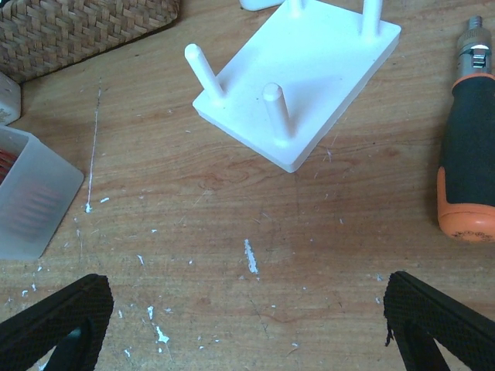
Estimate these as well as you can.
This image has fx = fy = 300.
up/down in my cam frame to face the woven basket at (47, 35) Up
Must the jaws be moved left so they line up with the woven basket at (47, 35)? Yes
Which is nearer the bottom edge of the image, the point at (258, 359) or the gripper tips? The point at (258, 359)
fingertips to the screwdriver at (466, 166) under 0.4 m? Yes
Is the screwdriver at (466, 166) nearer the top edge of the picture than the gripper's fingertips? Yes
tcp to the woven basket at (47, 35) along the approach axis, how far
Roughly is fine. 0.30 m
